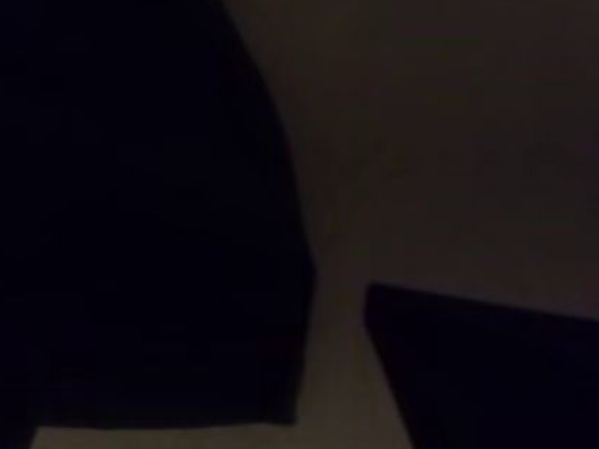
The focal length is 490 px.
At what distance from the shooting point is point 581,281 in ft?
0.46

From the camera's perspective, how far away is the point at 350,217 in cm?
13.8

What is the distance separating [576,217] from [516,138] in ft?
0.11

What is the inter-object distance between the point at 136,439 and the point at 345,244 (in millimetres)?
87

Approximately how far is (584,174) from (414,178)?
6.0cm

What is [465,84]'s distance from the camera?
5.47 inches

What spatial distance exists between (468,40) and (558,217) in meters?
0.06

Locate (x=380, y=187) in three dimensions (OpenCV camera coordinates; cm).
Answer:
(2.3, -1.0, 13.8)

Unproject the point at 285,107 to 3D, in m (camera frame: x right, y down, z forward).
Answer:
(-0.003, -0.033, 0.135)

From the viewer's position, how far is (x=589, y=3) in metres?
0.14

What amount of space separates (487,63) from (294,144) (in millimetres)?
66

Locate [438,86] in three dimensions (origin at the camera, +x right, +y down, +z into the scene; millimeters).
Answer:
(42, -40, 139)

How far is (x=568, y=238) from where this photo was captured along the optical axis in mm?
140

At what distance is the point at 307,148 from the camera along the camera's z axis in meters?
0.14

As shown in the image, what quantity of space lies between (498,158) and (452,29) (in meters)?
0.04

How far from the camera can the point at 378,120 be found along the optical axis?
0.14m

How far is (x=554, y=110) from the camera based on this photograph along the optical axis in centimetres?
14.0

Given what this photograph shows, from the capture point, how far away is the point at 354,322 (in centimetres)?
13.8
